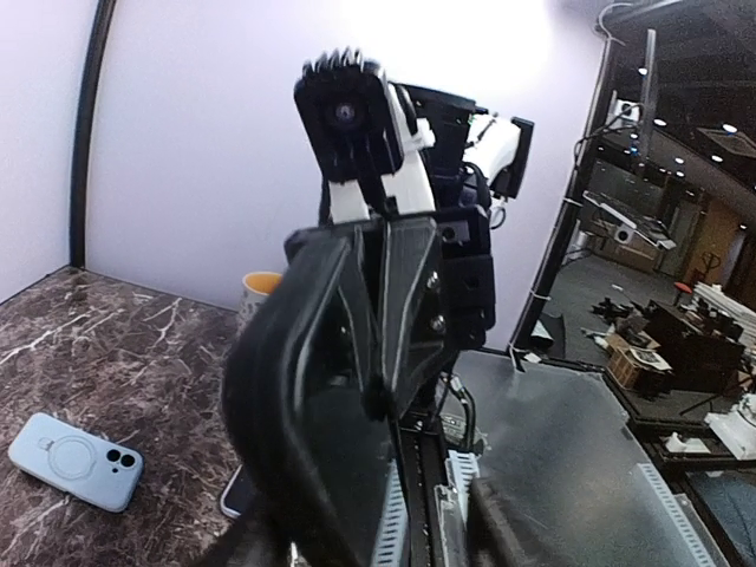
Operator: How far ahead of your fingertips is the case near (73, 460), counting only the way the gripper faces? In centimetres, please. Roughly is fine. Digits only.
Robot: 15
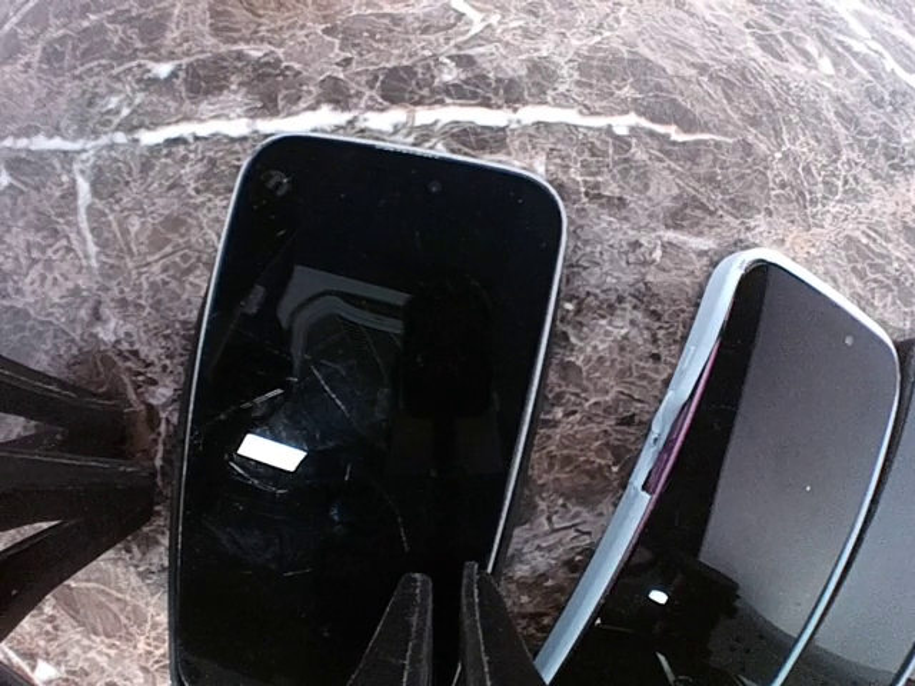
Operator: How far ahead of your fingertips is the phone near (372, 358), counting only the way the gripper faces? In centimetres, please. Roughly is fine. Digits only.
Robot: 2
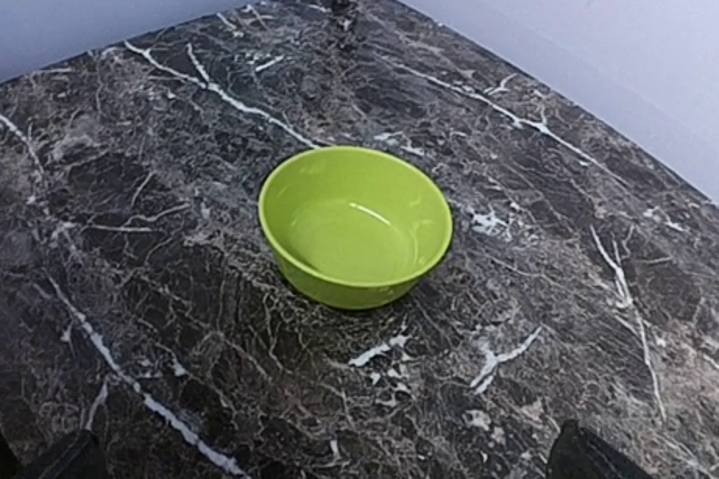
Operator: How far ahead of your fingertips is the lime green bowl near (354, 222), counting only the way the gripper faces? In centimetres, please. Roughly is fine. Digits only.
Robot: 25
